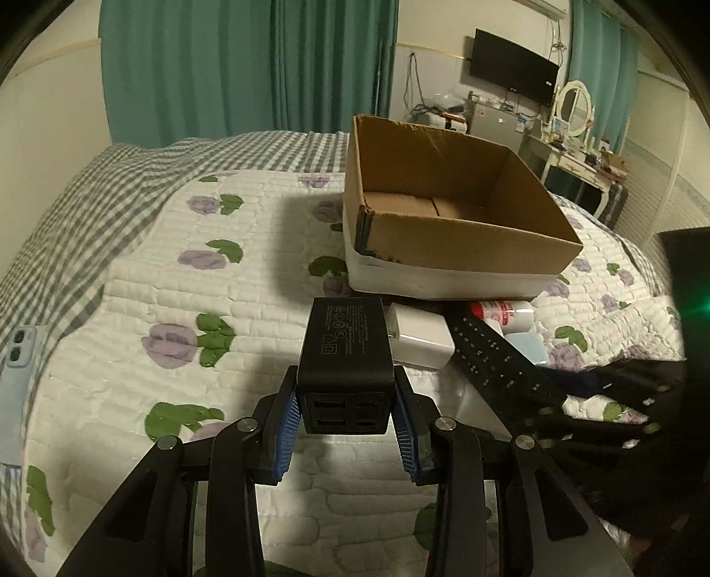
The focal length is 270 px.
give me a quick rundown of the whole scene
A gripper is holding a black block-shaped charger over a bed with a floral quilt. Behind it are an open cardboard box, a white block-shaped item, a black remote and a few other small things. The back of the room has curtains, a wall-mounted TV and a dressing table with a mirror.

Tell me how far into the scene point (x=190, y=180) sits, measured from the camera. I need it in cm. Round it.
Roughly 32 cm.

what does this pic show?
It shows a robot-style gripper holding a small black device above a bed in a bedroom, with an open box and some small items nearby.

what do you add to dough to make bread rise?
Yeast, usually

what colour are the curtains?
The curtains are teal green.

